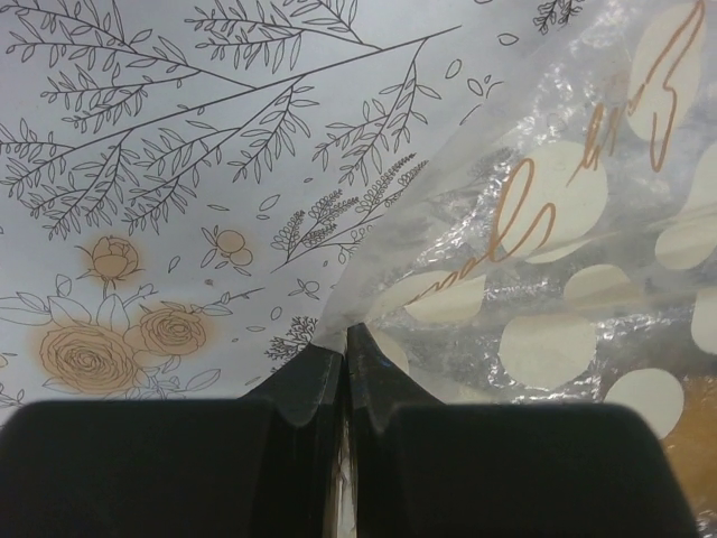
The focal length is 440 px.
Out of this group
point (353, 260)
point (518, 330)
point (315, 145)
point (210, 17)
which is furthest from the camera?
point (518, 330)

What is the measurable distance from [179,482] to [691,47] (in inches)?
7.41

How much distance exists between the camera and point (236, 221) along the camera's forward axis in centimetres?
16.0

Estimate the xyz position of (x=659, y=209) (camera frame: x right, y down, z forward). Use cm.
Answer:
(12.5, -2.6, 17.5)

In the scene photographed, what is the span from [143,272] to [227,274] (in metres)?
0.032

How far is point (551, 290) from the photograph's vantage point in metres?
0.191

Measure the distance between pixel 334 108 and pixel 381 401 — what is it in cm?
9.9

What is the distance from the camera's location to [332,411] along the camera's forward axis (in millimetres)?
71

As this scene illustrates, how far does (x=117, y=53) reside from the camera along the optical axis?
0.127 metres

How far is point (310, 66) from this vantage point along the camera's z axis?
0.438 feet

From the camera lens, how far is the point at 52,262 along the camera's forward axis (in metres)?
0.163

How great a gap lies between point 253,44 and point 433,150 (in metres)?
0.066

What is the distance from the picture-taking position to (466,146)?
0.502 feet

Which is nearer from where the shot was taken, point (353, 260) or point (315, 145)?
point (315, 145)

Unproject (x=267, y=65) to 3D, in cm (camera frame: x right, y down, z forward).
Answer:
(-2.5, -6.3, 13.2)

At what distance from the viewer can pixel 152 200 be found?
0.153 m

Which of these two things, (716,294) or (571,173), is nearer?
(571,173)
